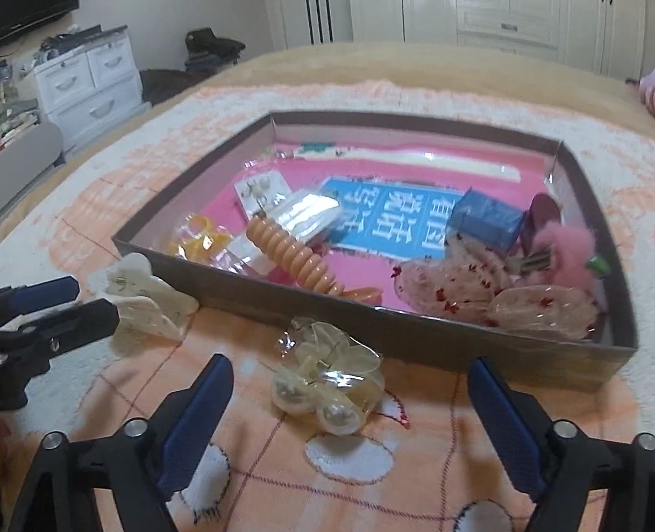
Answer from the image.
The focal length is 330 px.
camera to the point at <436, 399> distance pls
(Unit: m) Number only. 0.131
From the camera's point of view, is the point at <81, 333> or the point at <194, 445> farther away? point at <81, 333>
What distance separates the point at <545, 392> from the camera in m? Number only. 0.120
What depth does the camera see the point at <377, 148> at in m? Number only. 0.306
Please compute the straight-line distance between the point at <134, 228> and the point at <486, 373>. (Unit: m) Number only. 0.228
